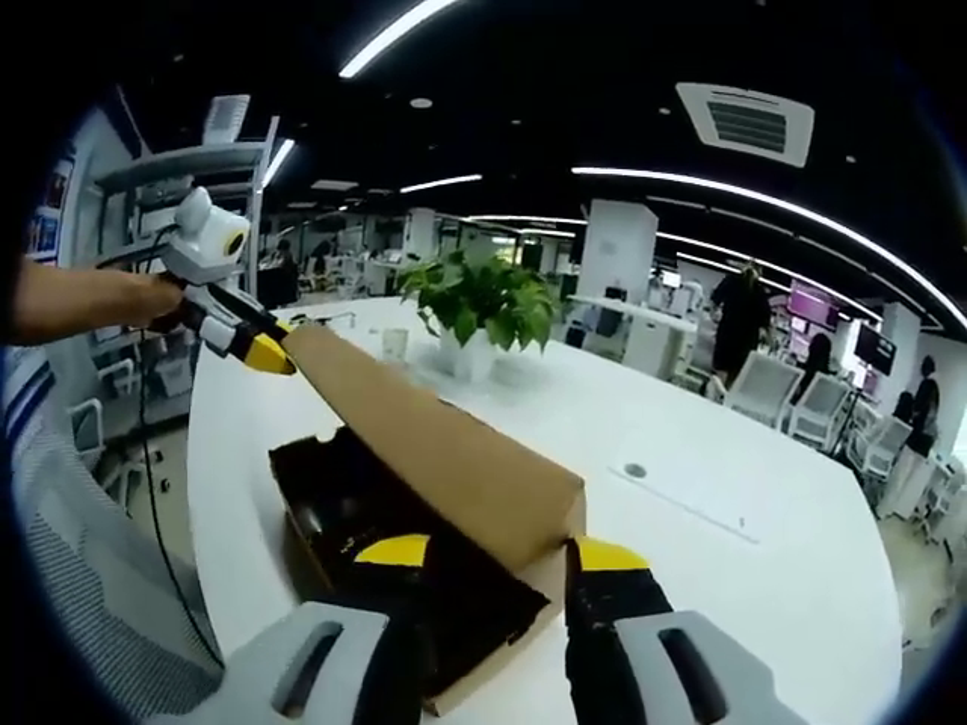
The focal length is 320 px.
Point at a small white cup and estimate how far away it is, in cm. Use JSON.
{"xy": [395, 339], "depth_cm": 76.9}
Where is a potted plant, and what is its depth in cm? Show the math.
Position in the image: (488, 305)
Edge pixels: (456, 252), (503, 350)
Apparent size = sqrt((503 - 456)^2 + (350 - 252)^2) = 109 px
Actual size: about 23.5 cm
Depth = focal length * actual size / apparent size = 320 * 23.5 / 109 = 69.0 cm
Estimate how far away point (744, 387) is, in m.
1.555
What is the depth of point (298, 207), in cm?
464.7
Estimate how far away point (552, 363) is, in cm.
96.2
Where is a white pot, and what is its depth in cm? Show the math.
Position in the image: (469, 363)
Edge pixels: (442, 357), (496, 354)
Apparent size = sqrt((496 - 442)^2 + (357 - 354)^2) = 54 px
Actual size: about 13.0 cm
Depth = focal length * actual size / apparent size = 320 * 13.0 / 54 = 77.0 cm
